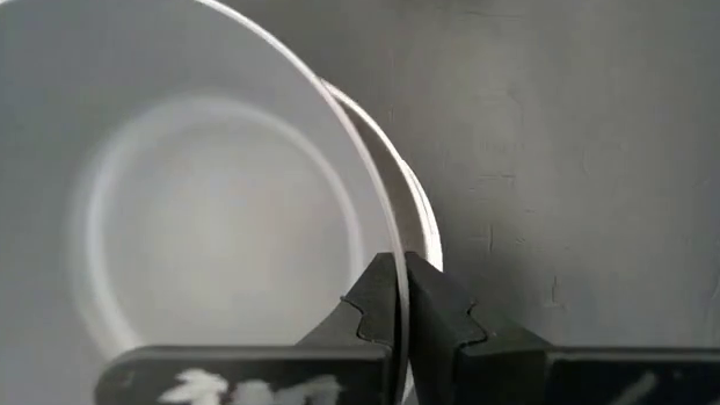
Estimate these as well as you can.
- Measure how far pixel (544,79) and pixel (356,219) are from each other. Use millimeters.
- approx 162 millimeters
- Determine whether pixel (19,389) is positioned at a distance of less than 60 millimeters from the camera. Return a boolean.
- False
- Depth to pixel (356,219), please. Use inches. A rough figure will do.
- Somewhere near 5 inches.
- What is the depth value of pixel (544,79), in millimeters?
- I'd estimate 221 millimeters.
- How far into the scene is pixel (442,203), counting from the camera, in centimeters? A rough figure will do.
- Pixel (442,203) sits about 23 centimeters away.
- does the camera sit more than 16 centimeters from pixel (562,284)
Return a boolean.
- True
